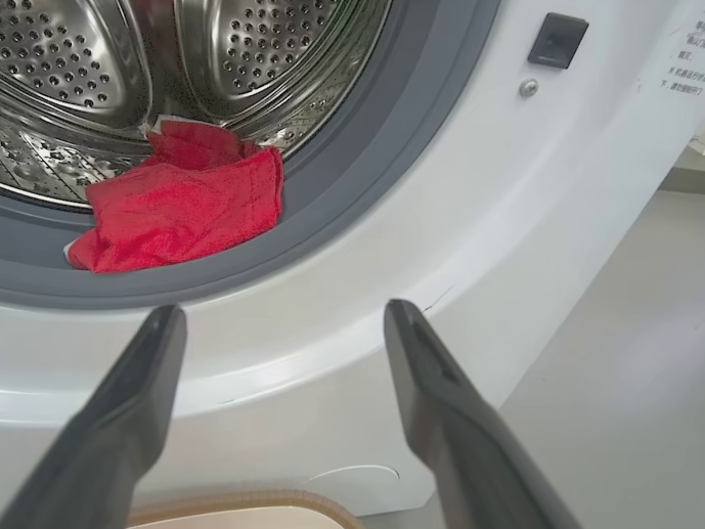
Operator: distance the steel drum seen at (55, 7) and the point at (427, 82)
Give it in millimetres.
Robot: Close to 433 millimetres.
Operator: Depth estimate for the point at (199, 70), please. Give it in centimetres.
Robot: Somewhere near 52.7 centimetres.
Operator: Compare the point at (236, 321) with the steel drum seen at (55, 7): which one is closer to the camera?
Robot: The point at (236, 321) is closer.
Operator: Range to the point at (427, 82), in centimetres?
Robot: Close to 22.5 centimetres.
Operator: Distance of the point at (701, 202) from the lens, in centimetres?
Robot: It's 144.9 centimetres away.
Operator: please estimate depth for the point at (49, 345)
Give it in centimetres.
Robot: Maybe 25.9 centimetres.
